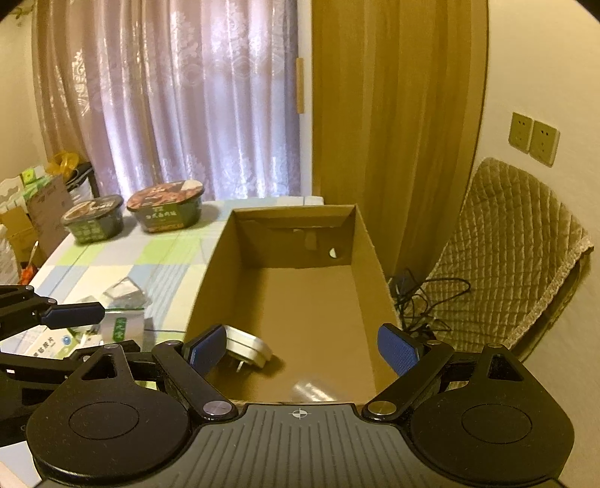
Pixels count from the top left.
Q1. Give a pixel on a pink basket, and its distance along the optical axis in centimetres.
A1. I can't find the pink basket in this picture.

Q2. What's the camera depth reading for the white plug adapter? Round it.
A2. Approx. 32 cm.

